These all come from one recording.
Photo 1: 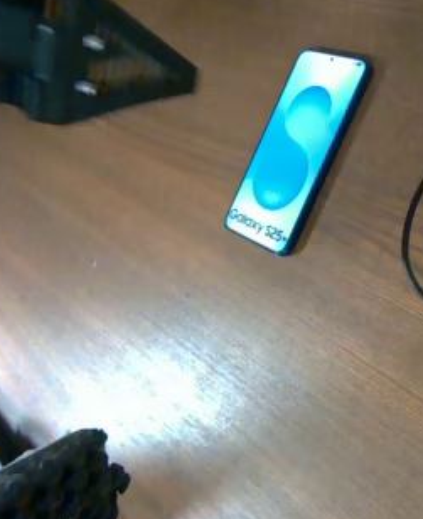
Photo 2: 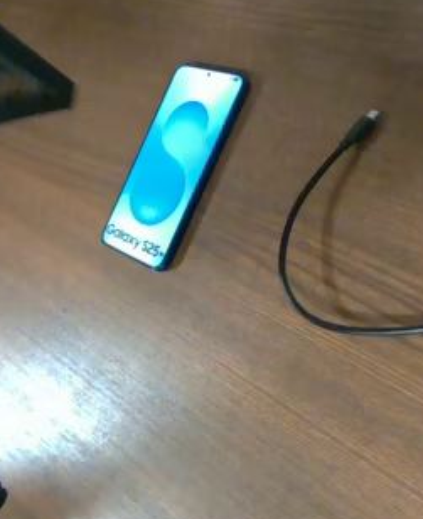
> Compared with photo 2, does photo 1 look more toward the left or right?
left
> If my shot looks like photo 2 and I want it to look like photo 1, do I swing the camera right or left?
left
